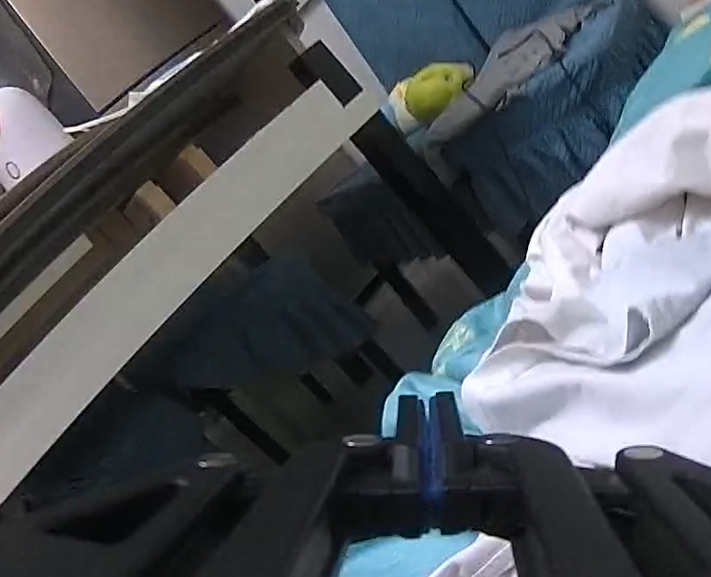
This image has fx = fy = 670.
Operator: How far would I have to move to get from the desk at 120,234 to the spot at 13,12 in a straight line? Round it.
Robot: approx. 1.37 metres
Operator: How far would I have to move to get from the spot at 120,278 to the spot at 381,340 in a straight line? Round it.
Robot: approx. 1.03 metres
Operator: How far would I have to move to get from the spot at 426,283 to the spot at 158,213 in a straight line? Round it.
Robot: approx. 1.02 metres
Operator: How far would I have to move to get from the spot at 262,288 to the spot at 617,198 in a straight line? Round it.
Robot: approx. 1.06 metres
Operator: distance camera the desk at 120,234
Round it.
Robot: approx. 0.77 metres
